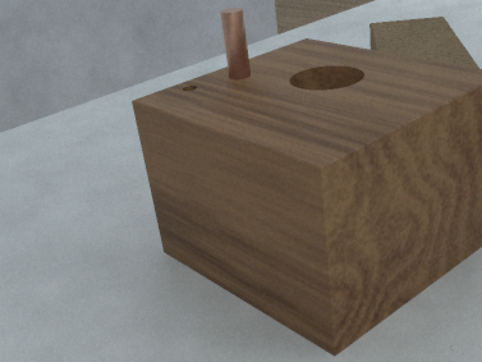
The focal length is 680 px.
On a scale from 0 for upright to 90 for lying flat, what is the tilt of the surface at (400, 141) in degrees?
around 0 degrees
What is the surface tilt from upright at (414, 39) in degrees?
around 90 degrees
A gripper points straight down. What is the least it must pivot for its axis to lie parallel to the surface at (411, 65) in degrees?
around 90 degrees
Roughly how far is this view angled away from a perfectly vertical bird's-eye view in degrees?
around 64 degrees
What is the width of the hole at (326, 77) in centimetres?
around 3 centimetres
